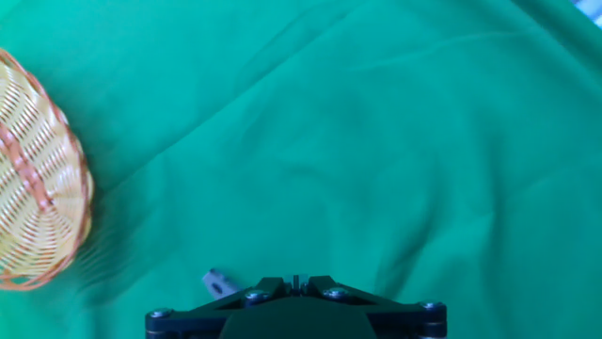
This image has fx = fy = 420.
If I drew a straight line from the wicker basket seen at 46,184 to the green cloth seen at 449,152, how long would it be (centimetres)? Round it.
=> Around 33 centimetres
